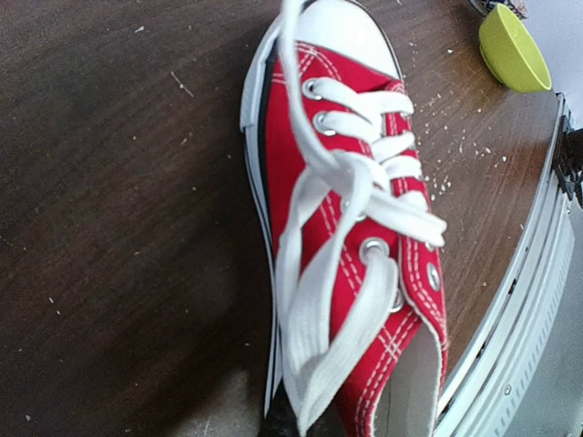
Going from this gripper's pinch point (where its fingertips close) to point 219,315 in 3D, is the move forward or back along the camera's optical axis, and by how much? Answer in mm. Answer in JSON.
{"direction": "forward", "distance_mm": 32}

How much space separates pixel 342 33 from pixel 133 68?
0.332 ft

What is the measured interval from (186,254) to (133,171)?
4.3 centimetres

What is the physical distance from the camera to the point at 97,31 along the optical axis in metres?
0.113

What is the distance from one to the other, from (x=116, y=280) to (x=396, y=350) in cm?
10.8

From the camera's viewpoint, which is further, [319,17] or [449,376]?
[449,376]

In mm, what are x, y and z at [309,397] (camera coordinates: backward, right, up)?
(-66, 2, -41)

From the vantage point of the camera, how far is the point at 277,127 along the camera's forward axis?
0.108 m

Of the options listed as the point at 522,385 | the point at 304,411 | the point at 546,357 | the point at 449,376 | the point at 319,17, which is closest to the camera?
the point at 304,411

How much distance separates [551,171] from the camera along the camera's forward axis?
0.315m

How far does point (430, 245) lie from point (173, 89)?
130mm

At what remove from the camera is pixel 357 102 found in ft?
0.364

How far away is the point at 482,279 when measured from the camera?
206mm

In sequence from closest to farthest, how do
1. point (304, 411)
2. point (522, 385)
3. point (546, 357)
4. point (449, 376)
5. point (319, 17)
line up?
1. point (304, 411)
2. point (319, 17)
3. point (449, 376)
4. point (522, 385)
5. point (546, 357)

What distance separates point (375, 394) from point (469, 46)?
1.149ft

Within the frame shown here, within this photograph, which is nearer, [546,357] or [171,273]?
[171,273]

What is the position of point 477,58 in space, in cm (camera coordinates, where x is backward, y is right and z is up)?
(-26.5, 19.8, 18.7)

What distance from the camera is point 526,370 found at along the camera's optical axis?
8.88 inches

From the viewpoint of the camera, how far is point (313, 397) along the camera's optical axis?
0.220ft

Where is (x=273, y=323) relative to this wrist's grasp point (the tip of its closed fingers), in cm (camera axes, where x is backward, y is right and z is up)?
(-3.9, -1.3, 1.0)

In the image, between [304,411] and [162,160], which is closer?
[304,411]

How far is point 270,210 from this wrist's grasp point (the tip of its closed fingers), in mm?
63

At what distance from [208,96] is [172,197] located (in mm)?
53

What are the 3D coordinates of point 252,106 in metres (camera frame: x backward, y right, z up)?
(-0.117, -0.019, 0.049)

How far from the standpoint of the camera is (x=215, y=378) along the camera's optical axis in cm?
12.0

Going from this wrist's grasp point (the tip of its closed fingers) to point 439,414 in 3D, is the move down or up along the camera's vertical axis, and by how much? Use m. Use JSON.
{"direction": "down", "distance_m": 0.077}

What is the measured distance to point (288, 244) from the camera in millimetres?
89
